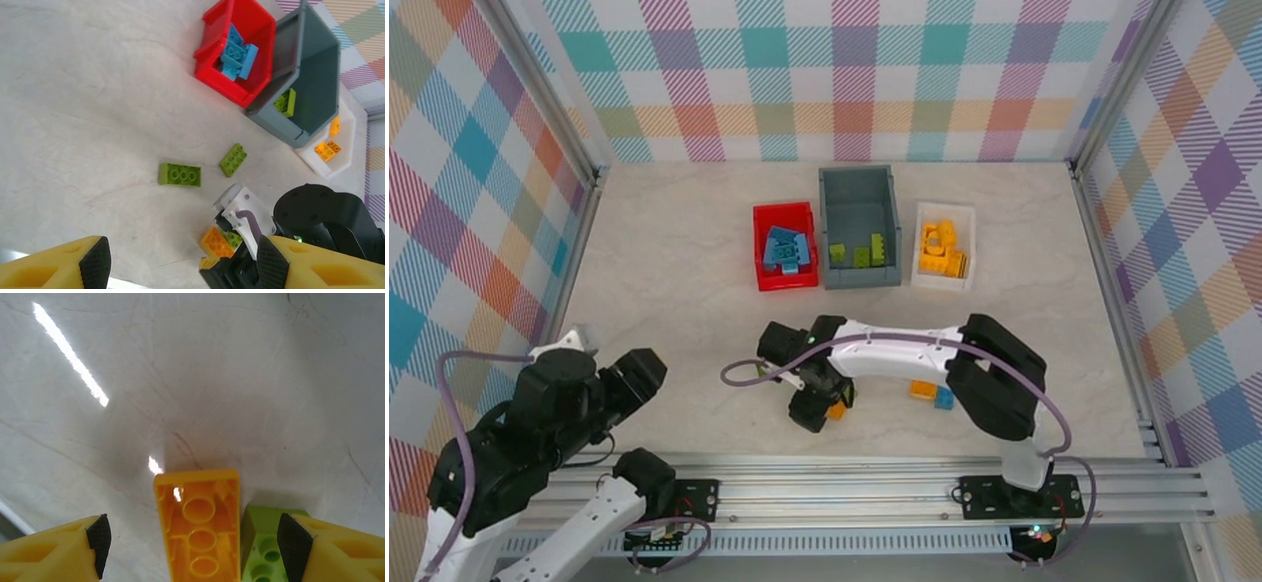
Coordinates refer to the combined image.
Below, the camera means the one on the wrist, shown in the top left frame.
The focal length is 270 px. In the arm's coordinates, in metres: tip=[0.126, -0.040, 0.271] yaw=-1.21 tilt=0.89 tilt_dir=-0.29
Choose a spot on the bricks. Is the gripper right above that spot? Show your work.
Bricks: at (180, 174)
Spot straight below the gripper: (44, 221)
Offset right in the picture ≈ 0.171 m
Offset up in the picture ≈ 0.062 m
Picture right, in the arm's axes = (cos(yaw), sin(yaw)) = (cos(-1.21), sin(-1.21)) = (0.353, -0.936)
Picture up, in the arm's axes = (-sin(yaw), cos(yaw)) = (0.936, 0.353)
Move = offset right · picture right + offset up · picture up = 0.171 · (0.353, -0.936) + 0.062 · (0.936, 0.353) = (0.118, -0.138) m
Goal = tip + move = (0.126, -0.040) + (0.118, -0.138) = (0.244, -0.178) m
Distance to move = √(0.118² + (-0.138)²) = 0.182 m
Lined up (within 0.02 m)? 0.182 ≥ 0.02, so no
